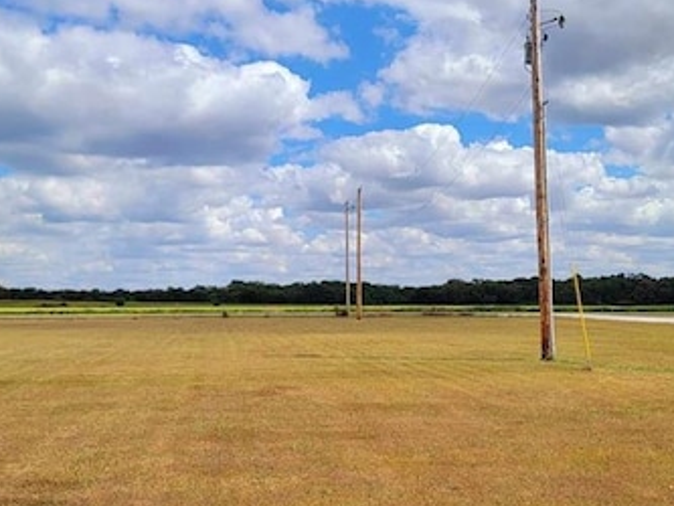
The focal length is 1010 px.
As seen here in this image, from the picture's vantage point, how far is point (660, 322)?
221 ft

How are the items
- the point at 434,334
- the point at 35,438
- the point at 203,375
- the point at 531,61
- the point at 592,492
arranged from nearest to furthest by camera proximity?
the point at 592,492, the point at 35,438, the point at 203,375, the point at 531,61, the point at 434,334

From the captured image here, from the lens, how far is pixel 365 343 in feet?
139

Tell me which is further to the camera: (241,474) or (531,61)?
(531,61)

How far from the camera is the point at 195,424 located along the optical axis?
15.2 metres

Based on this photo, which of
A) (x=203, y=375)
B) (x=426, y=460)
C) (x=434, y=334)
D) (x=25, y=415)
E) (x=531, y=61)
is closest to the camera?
(x=426, y=460)

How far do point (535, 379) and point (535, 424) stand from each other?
8066 millimetres

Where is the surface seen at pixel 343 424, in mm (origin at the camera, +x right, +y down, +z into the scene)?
(88, 2535, 15112)

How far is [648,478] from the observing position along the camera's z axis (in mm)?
10486

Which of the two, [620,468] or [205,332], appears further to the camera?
[205,332]

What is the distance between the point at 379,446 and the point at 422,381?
372 inches

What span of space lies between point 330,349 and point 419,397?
62.0ft

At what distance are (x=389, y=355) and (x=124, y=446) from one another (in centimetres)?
2029

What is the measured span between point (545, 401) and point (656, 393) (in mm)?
2554

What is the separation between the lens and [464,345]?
1553 inches

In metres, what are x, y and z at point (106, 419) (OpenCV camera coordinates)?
(-3.61, 2.61, 15.89)

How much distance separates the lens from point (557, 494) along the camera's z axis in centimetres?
977

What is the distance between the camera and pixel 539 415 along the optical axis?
15.7m

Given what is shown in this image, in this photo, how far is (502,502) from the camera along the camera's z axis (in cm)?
945

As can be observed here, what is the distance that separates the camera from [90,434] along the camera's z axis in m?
14.3

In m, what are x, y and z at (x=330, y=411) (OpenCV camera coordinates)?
(-0.10, 2.60, 16.65)

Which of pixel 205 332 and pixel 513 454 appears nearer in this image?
pixel 513 454

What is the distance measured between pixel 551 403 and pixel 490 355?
15399 mm
